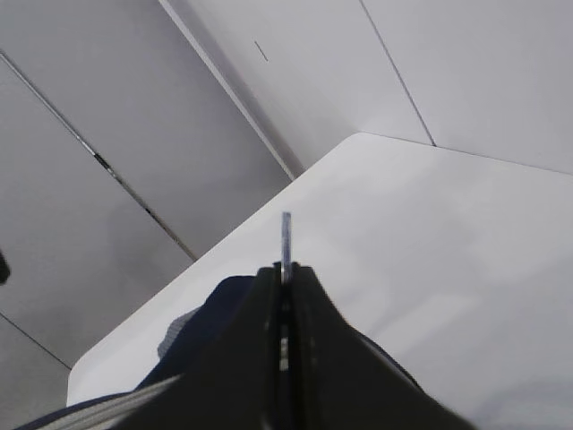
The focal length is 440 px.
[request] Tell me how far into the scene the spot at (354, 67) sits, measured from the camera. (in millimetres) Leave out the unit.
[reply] 625
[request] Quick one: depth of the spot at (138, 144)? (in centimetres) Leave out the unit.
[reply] 114.4
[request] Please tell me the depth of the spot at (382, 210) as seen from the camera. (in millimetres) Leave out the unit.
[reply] 557
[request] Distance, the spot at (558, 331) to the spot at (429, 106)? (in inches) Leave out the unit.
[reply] 12.1
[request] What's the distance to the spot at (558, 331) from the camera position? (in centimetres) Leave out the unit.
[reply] 32.0
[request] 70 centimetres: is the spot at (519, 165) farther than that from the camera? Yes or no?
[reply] no
